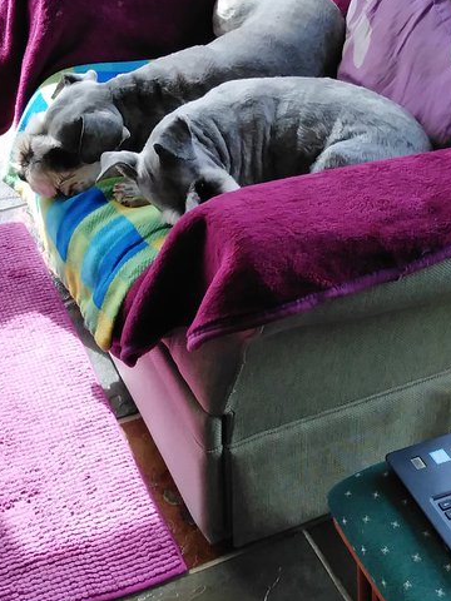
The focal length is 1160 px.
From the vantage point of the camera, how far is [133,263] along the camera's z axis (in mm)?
1631

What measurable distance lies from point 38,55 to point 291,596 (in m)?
0.99

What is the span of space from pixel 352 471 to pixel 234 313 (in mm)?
452

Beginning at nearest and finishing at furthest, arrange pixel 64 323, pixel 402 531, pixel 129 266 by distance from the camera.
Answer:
pixel 402 531 → pixel 129 266 → pixel 64 323

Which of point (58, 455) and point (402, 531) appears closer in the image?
point (402, 531)

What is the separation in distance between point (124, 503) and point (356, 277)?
61 cm

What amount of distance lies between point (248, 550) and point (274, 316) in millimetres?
500

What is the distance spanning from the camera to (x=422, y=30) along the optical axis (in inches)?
68.1

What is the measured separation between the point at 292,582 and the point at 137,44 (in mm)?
963

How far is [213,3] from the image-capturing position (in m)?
2.05

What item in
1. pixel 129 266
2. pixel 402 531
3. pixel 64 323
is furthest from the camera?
pixel 64 323

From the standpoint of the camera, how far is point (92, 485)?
180 centimetres

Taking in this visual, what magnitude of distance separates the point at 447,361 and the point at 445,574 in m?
0.42

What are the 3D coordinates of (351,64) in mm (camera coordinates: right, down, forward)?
(204, -384, 1862)

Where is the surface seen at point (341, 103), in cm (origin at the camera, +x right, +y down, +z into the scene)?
(17, -29, 167)

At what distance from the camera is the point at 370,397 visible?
1598mm

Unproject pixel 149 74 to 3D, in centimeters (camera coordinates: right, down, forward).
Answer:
(-12, -36, 182)

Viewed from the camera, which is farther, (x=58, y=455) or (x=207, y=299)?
(x=58, y=455)

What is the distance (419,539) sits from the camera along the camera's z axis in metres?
1.28

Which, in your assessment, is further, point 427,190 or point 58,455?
point 58,455

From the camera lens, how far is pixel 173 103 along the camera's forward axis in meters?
1.81

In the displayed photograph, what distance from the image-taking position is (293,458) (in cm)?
162

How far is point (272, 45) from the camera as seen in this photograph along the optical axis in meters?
1.83
